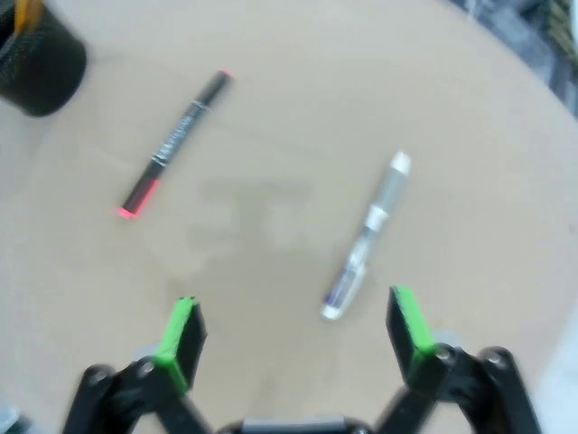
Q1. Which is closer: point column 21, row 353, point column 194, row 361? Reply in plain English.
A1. Point column 194, row 361, it seems.

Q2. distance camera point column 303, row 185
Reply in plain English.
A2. Depth: 24.4 cm.

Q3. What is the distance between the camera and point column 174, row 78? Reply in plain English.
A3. It's about 22.9 cm away.

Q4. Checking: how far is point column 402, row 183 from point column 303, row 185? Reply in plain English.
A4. Around 8.2 cm.

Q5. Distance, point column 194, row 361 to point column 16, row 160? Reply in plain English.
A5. It comes to 24.6 cm.

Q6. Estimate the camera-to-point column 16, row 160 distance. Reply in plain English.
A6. Point column 16, row 160 sits about 21.0 cm away.

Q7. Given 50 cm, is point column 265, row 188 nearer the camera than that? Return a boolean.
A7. True

